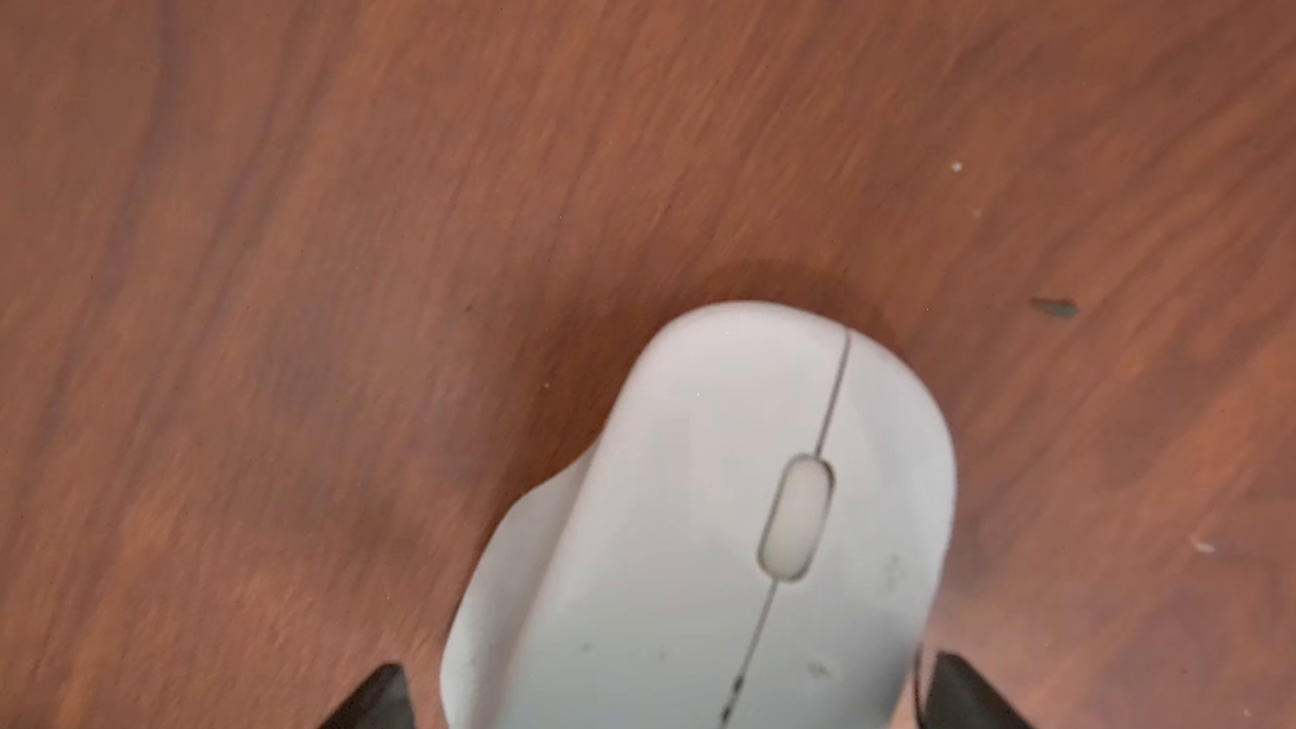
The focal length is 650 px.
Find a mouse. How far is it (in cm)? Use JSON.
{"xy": [716, 568], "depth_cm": 8.5}
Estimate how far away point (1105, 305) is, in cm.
10.7
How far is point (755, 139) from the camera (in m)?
0.101
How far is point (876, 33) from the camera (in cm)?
9.8
